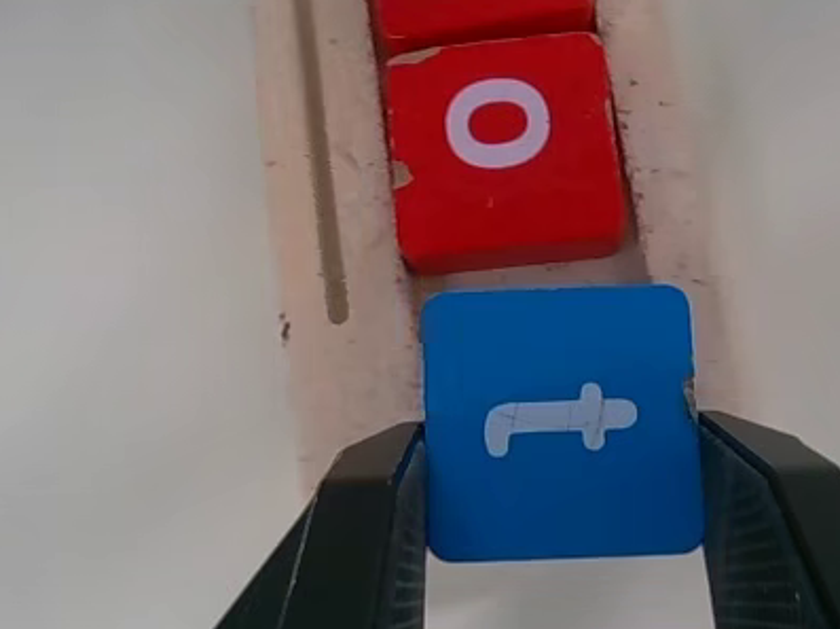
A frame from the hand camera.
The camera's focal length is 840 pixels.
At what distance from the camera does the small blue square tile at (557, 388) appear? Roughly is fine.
roughly 10 cm
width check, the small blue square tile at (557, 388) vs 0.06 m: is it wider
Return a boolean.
false
